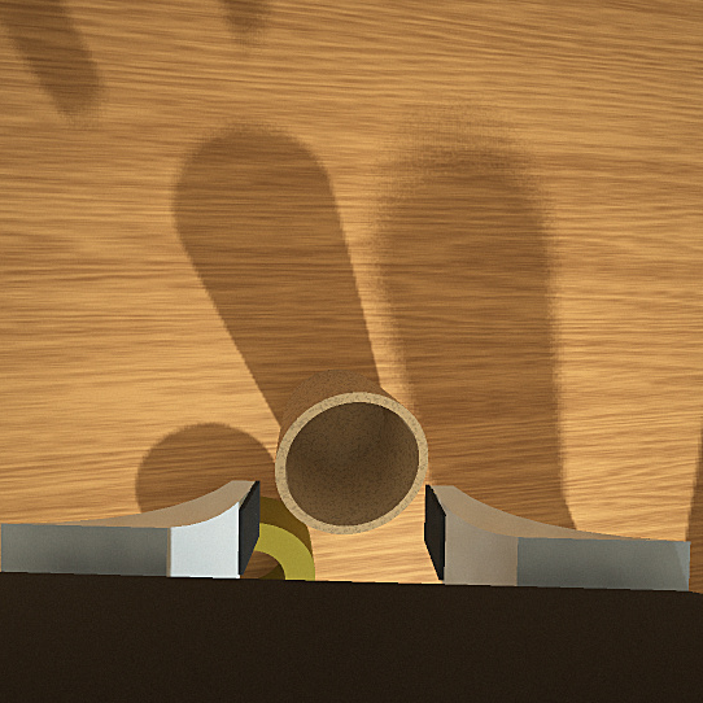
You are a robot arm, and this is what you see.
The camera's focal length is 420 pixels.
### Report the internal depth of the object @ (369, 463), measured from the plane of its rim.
Approx. 3.5 cm.

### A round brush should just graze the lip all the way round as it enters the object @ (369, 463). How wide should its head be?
Approx. 4.8 cm.

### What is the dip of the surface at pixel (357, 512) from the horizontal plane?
Approx. 86 degrees.

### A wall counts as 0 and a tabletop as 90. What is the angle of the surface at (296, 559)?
Approx. 90 degrees.

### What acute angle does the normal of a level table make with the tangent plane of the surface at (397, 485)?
Approx. 5 degrees.

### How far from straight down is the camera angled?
Approx. 19 degrees.

